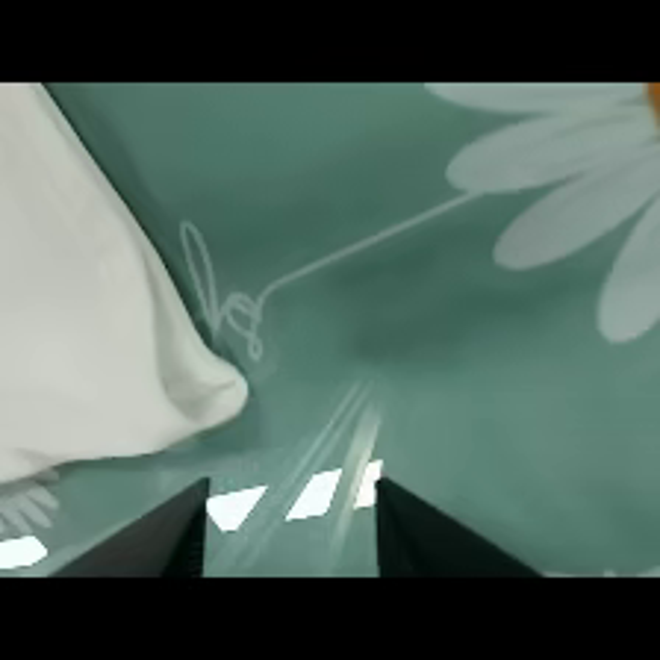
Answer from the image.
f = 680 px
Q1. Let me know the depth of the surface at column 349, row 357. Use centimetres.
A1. 20.2 cm

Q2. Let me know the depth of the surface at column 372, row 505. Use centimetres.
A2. 23.0 cm

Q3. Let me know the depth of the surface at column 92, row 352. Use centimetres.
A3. 24.8 cm

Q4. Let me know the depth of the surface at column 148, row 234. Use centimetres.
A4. 20.9 cm

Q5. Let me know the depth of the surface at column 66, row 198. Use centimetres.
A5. 21.5 cm

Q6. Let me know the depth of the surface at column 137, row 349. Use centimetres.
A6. 23.8 cm

